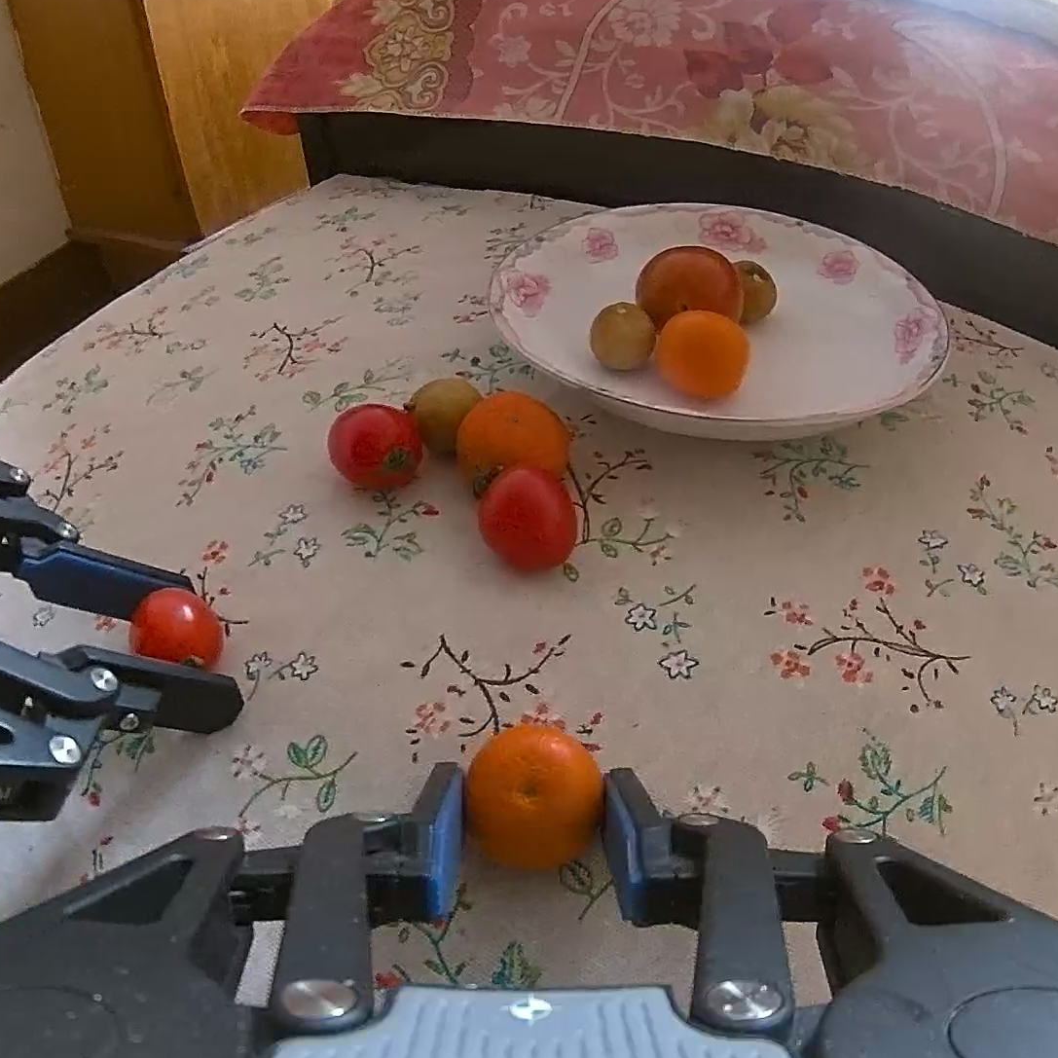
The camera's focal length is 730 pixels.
If the red tomato located at x=525, y=508 were put where the small orange located at x=530, y=789 is and the small orange located at x=530, y=789 where the red tomato located at x=525, y=508 is, would the small orange located at x=530, y=789 be moving away from the camera?
A. no
B. yes
Answer:
B.
Should the photographer's focus distance for the small orange located at x=530, y=789 be set nearer or farther compared with that for the red tomato located at x=525, y=508?
A. farther
B. nearer
Answer:
B.
